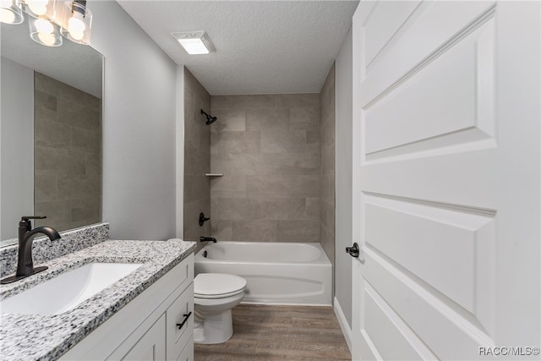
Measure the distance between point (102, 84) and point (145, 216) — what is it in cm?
96

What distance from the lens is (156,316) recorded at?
100 centimetres

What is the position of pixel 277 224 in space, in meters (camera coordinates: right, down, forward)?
(0.10, 0.59, 3.34)

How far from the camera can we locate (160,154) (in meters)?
2.17

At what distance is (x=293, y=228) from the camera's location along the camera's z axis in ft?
10.9

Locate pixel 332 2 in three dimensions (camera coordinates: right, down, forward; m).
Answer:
(0.40, -1.15, 1.59)

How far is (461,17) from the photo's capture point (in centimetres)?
54

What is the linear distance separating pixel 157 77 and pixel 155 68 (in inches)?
2.6

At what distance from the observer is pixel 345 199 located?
6.73 ft

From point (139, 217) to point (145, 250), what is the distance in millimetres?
656

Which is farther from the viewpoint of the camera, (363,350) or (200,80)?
(200,80)

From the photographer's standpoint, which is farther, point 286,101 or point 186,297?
point 286,101

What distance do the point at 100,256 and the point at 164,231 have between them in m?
1.09

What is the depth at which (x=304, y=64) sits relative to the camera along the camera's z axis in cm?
249

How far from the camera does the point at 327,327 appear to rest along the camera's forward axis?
2.14m

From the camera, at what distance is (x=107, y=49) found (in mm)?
1512

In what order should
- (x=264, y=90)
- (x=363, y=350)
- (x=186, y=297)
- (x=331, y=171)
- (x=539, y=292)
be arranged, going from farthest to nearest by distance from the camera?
1. (x=264, y=90)
2. (x=331, y=171)
3. (x=186, y=297)
4. (x=363, y=350)
5. (x=539, y=292)

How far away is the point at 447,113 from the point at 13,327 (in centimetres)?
116

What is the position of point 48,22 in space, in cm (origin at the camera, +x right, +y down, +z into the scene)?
(-98, -70, 109)

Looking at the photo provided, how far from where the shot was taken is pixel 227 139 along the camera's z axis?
3395 millimetres

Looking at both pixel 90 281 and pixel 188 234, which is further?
pixel 188 234

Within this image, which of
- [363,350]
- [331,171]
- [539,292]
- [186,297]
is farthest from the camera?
[331,171]

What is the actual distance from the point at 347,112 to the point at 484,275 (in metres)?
1.67
